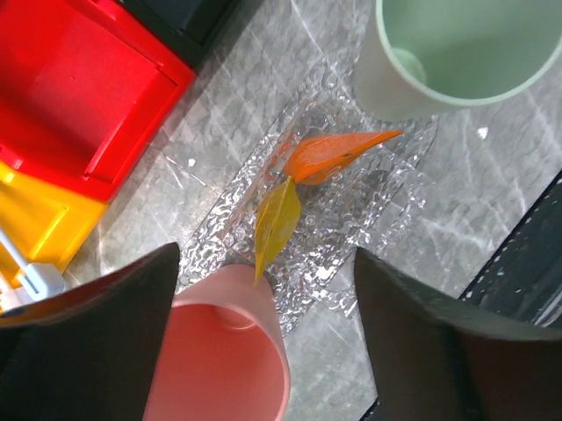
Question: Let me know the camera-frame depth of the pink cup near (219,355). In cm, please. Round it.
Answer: 25 cm.

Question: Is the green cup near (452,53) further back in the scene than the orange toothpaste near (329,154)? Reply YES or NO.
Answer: YES.

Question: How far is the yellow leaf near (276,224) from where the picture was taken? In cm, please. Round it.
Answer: 14 cm.

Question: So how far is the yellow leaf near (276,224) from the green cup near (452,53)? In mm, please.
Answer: 188 mm.

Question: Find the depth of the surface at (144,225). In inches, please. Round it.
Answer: 12 in.

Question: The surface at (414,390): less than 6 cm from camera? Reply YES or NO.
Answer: NO.

